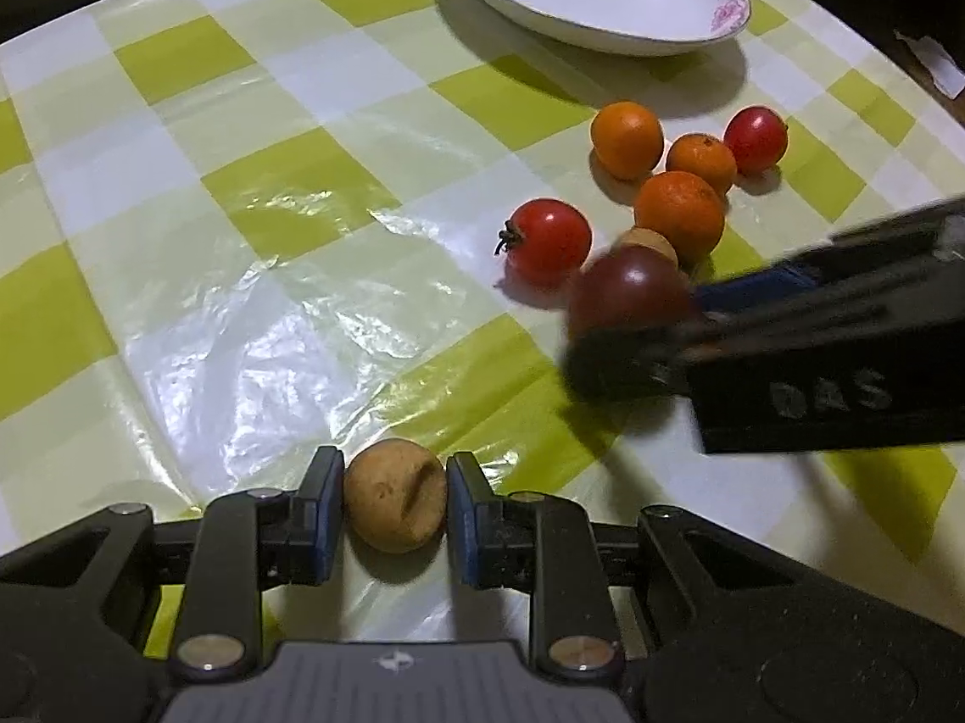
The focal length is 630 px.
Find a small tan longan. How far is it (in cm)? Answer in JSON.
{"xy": [395, 495], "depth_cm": 14.5}
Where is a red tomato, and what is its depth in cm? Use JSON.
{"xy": [548, 241], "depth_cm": 19.6}
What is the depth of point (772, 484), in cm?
17.2
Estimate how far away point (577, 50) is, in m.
0.29
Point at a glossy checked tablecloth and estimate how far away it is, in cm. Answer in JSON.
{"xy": [255, 256], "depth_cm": 20.9}
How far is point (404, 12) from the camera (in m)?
0.30
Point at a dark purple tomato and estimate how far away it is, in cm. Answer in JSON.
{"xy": [628, 290], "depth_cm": 16.0}
